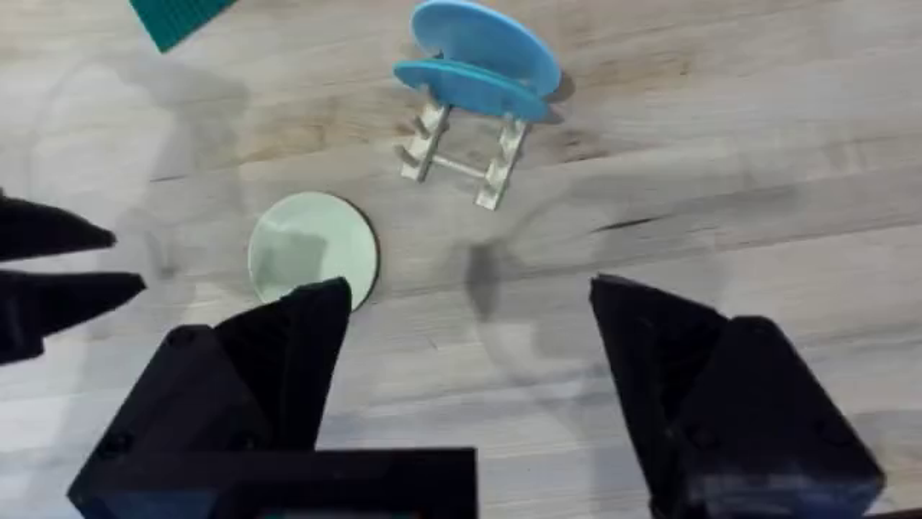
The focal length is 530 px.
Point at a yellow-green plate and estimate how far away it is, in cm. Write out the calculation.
Pixel: (311, 248)
Endpoints: (248, 243), (380, 254)
Size in pixels = sqrt((380 - 248)^2 + (254 - 243)^2) = 132 px
Real size ≈ 11.9 cm
Depth = focal length * real size / size in pixels = 530 * 11.9 / 132 = 47.8 cm
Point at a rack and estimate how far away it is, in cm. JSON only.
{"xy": [464, 144], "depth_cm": 44.7}
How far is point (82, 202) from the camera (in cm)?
48.7
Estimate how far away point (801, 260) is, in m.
0.416
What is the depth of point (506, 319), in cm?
44.3
